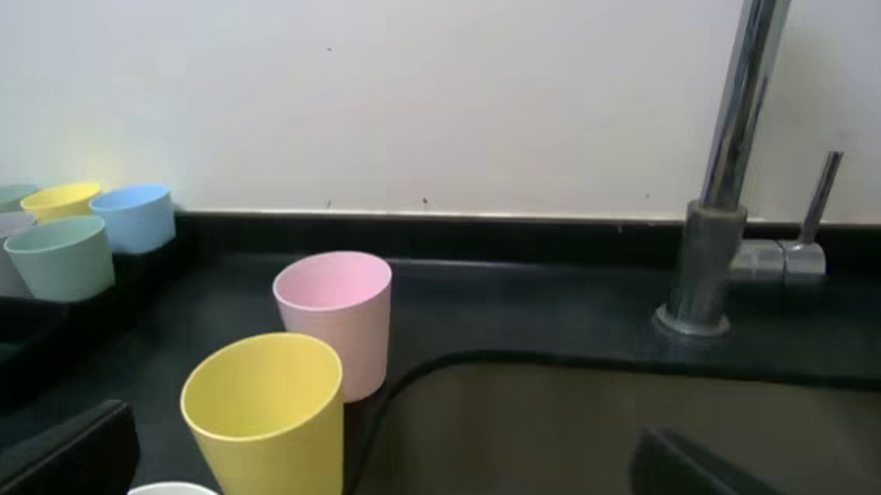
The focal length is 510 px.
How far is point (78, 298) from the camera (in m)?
0.42
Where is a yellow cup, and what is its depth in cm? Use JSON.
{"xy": [263, 405], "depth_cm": 27.7}
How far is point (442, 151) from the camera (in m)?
0.47
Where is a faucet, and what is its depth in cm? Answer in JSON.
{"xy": [691, 313], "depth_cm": 37.2}
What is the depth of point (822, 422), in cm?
30.4
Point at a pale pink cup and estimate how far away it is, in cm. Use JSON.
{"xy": [332, 287], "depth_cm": 35.3}
